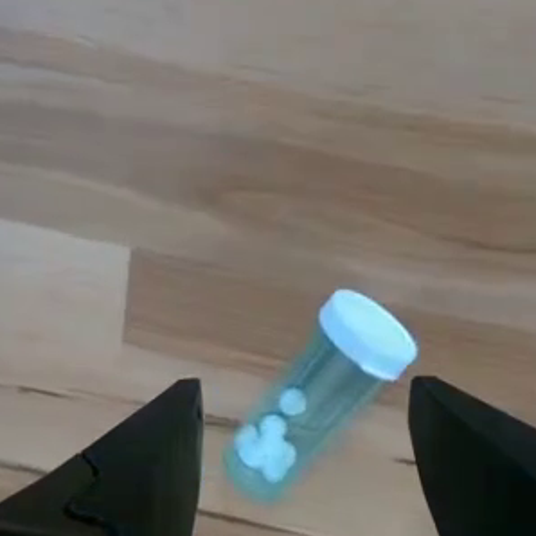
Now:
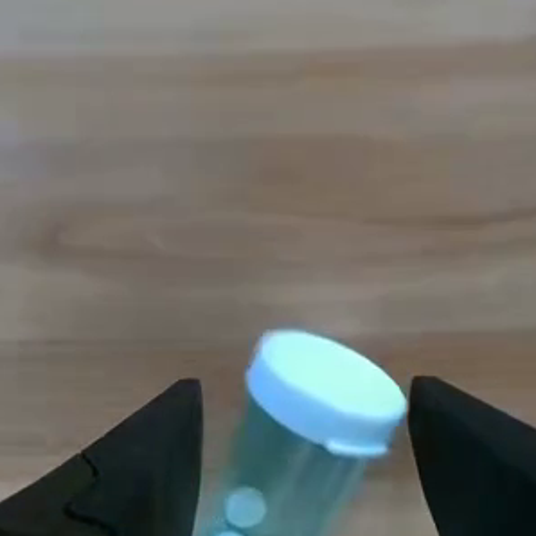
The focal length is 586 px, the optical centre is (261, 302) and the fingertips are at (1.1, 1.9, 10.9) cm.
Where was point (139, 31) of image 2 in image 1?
[310, 78]
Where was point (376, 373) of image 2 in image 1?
[401, 331]
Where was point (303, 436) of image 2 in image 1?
[346, 360]
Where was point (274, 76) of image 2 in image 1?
[388, 125]
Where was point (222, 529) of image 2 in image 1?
[274, 413]
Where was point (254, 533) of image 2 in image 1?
[293, 421]
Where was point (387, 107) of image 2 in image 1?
[455, 161]
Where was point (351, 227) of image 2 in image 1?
[411, 233]
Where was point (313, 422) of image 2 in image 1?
[355, 351]
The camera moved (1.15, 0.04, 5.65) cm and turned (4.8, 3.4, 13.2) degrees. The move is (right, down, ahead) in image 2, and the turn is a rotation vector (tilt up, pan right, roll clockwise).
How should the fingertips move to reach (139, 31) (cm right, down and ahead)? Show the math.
Same point in image 1: (310, 78)
Lens distortion: small
With the camera's turn undone = (310, 78) rotated by (-4.8, -3.4, -13.2) degrees = (229, 131)
Shift in y = 131 - 31 = 100 px
Pixels from centre = 131 - 302 = -171 px
Depth = (focal length * move down - pixels from centre * move ahead) / shift = (586 * 0.04 - (-171) * 5.65) / 100 = (23.44 - (-966.15)) / 100 = 989.59 / 100 = 9.9 cm
Right of the camera = (x - centre x) * depth / focal length = (139 - 261) * 9.9 / 586 = -2.1 cm
Down from the camera = (y - centre y) * depth / focal length = (31 - 302) * 9.9 / 586 = -4.6 cm
Offset = (right, down, depth) - fingertips = (-2.1, -4.6, 9.9) - (1.1, 1.9, 10.9) = (-3.2, -6.5, -1.0) cm
If I closed now, would that point be between the fingertips? no
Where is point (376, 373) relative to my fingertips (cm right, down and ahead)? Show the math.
Same point in image 1: (401, 331)
Lens distortion: small
With the camera's turn undone = (401, 331) rotated by (-4.8, -3.4, -13.2) degrees = (374, 351)
Shift in y = 351 - 373 = -22 px
Pixels from centre = 351 - 302 = 49 px
Depth = (focal length * move down - pixels from centre * move ahead) / shift = (586 * 0.04 - 49 * 5.65) / (-22) = (23.44 - 276.85) / (-22) = -253.41 / (-22) = 11.5 cm
Right of the camera = (x - centre x) * depth / focal length = (376 - 261) * 11.5 / 586 = 2.3 cm
Down from the camera = (y - centre y) * depth / focal length = (373 - 302) * 11.5 / 586 = 1.4 cm
Offset = (right, down, depth) - fingertips = (2.3, 1.4, 11.5) - (1.1, 1.9, 10.9) = (1.2, -0.5, 0.6) cm
If I closed now, would that point be between the fingertips? maybe
